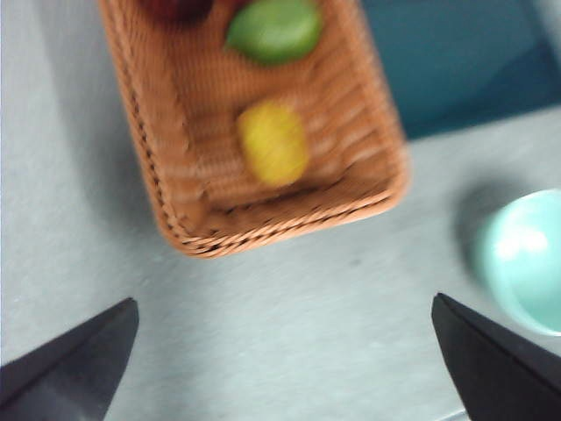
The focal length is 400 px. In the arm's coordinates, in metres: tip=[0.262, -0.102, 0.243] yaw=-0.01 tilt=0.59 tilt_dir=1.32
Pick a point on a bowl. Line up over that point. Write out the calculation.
Bowl: pixel (526, 261)
Going straight down, the gripper lands at: (248, 300)
Offset right in the picture ≈ 0.269 m
Offset up in the picture ≈ 0.035 m
Picture right, in the arm's axes = (cos(yaw), sin(yaw)) = (cos(-0.01), sin(-0.01)) = (1.000, -0.010)
Picture up, in the arm's axes = (-sin(yaw), cos(yaw)) = (0.010, 1.000)
Move = offset right · picture right + offset up · picture up = 0.269 · (1.000, -0.010) + 0.035 · (0.010, 1.000) = (0.269, 0.032) m
Target = tip + move = (0.262, -0.102) + (0.269, 0.032) = (0.531, -0.070) m
Distance to move = √(0.269² + 0.032²) = 0.271 m
Already lined up (within 0.02 m)? 0.271 ≥ 0.02, so no
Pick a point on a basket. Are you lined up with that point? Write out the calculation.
Basket: pixel (208, 140)
Going straight down, the gripper lands at: (248, 300)
Offset right in the picture ≈ -0.037 m
Offset up in the picture ≈ 0.137 m
Picture right, in the arm's axes = (cos(yaw), sin(yaw)) = (cos(-0.01), sin(-0.01)) = (1.000, -0.010)
Picture up, in the arm's axes = (-sin(yaw), cos(yaw)) = (0.010, 1.000)
Move = offset right · picture right + offset up · picture up = -0.037 · (1.000, -0.010) + 0.137 · (0.010, 1.000) = (-0.036, 0.137) m
Target = tip + move = (0.262, -0.102) + (-0.036, 0.137) = (0.226, 0.035) m
Distance to move = √((-0.036)² + 0.137²) = 0.142 m
Lined up (within 0.02 m)? 0.142 ≥ 0.02, so no
